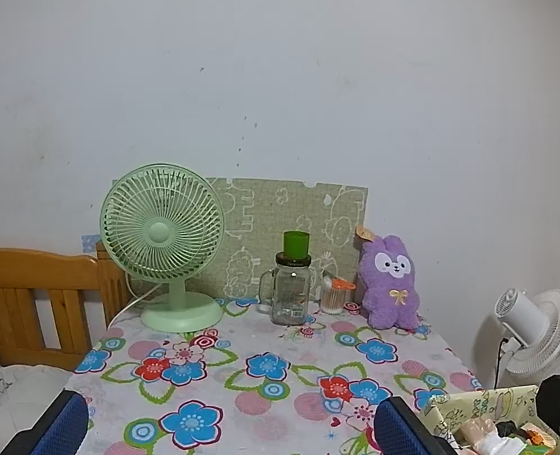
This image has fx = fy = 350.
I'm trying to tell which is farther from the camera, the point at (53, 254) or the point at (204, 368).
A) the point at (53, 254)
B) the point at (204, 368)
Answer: A) the point at (53, 254)
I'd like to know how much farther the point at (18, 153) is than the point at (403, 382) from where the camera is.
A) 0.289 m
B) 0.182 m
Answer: B) 0.182 m
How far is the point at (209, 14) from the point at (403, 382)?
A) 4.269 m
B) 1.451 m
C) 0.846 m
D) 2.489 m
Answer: C) 0.846 m
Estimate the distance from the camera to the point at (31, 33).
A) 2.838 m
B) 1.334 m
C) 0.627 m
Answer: C) 0.627 m
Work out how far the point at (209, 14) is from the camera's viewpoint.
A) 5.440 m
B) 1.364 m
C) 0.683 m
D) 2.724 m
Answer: C) 0.683 m
